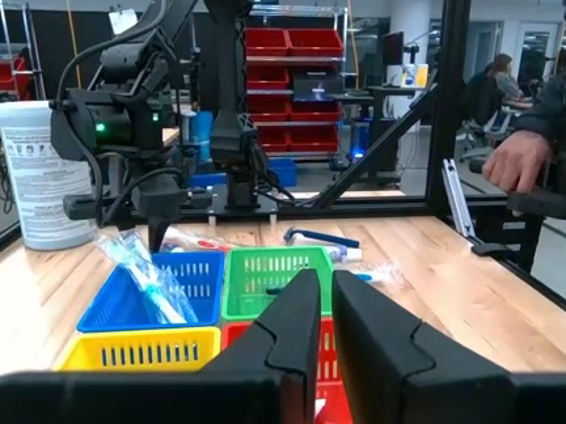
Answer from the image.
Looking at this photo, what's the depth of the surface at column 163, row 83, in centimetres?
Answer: It's 51 centimetres away.
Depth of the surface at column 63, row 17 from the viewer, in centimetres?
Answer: Somewhere near 398 centimetres.
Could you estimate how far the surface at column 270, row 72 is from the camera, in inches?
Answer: Depth: 159 inches.
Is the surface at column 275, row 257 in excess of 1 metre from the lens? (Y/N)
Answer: N
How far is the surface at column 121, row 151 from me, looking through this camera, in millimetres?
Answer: 490 millimetres or so.
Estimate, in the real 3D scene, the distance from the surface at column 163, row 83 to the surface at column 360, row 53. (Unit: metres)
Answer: That's roughly 4.10 metres.
